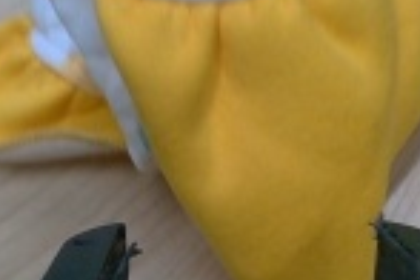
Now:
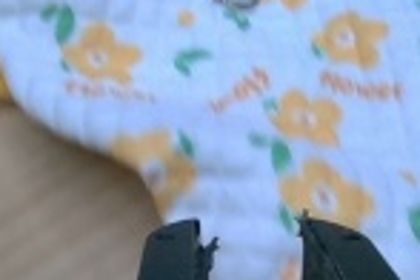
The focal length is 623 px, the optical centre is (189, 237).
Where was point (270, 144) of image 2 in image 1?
moved
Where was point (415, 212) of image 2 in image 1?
out of view
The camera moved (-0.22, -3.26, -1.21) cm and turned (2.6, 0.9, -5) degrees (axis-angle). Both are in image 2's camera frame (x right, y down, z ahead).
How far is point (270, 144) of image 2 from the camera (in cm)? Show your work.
Same point in image 1: it moved, so can't triangulate
Depth by eye ≈ 19.8 cm
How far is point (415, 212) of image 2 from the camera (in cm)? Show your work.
Same point in image 1: out of view, so can't triangulate
Depth by eye ≈ 19.3 cm
